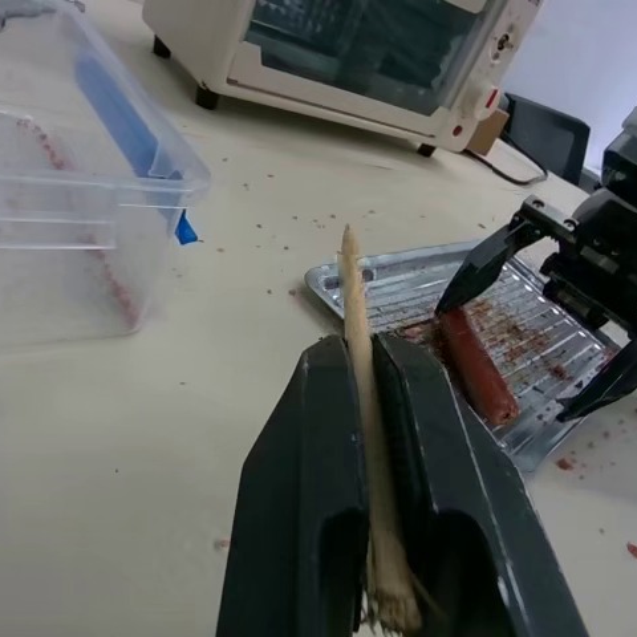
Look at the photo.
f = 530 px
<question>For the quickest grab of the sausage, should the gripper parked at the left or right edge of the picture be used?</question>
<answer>right</answer>
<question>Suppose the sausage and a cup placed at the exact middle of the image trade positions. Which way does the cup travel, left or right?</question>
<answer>right</answer>
